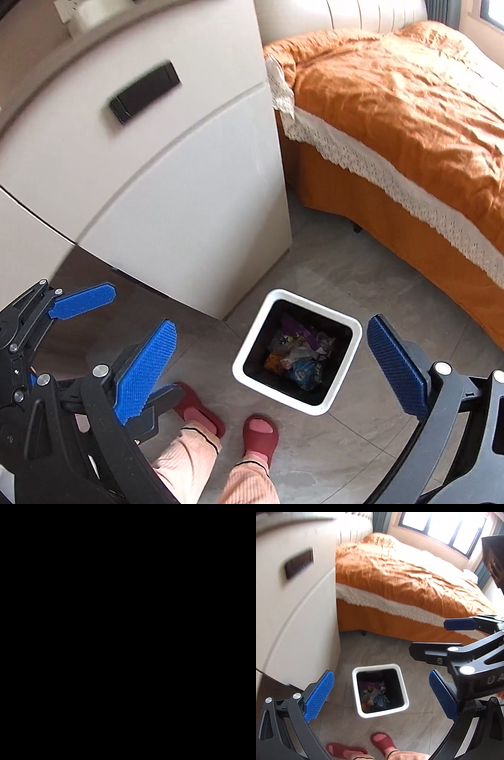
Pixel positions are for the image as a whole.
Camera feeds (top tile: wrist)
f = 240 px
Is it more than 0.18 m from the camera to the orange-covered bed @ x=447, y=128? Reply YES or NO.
YES
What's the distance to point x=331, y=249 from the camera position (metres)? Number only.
0.797
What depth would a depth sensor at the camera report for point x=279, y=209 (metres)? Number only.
0.539
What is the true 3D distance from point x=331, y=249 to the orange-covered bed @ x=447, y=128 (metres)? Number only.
0.557
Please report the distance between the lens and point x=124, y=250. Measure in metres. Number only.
0.285
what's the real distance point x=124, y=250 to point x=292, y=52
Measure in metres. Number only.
0.532
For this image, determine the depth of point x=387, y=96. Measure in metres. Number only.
0.353
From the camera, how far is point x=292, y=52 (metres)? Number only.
0.396
